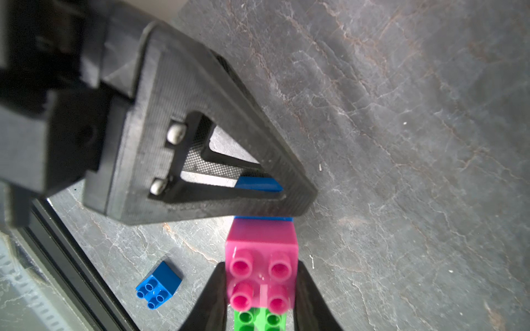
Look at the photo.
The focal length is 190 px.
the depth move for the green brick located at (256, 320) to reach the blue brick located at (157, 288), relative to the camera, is farther
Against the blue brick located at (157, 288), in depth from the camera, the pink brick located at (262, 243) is closer.
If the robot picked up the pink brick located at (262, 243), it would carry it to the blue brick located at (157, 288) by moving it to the left in the frame.
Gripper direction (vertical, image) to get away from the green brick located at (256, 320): up.
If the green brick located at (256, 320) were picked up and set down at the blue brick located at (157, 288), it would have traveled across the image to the left.
